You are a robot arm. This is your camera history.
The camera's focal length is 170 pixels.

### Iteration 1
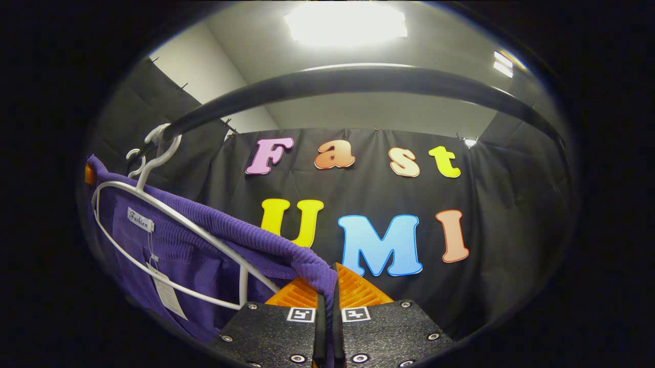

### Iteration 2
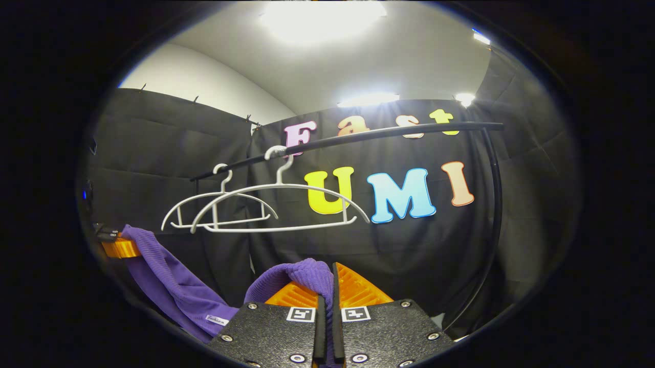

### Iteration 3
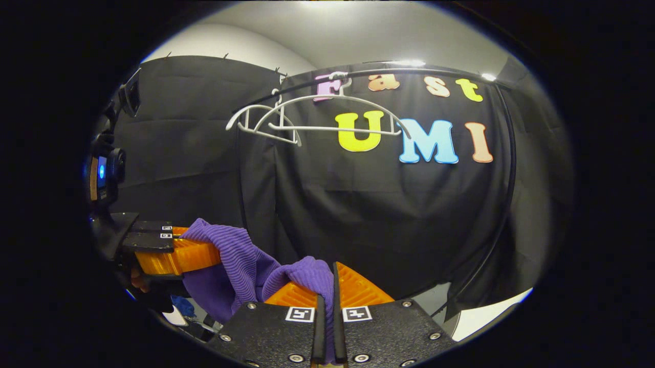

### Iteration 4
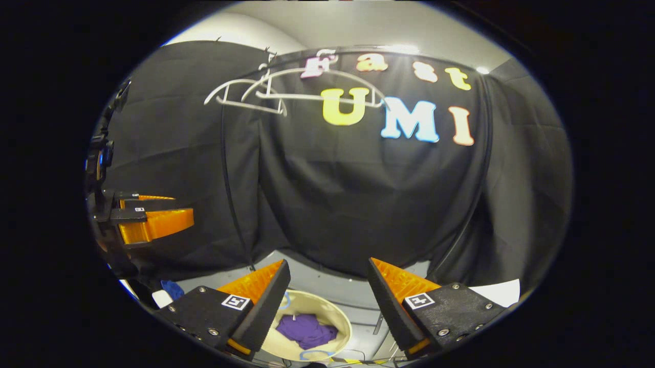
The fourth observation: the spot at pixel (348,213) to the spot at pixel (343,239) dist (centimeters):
22.6
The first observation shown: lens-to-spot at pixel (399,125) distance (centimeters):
226.2
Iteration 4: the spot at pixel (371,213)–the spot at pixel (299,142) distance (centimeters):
72.3
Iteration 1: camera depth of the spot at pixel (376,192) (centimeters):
78.6
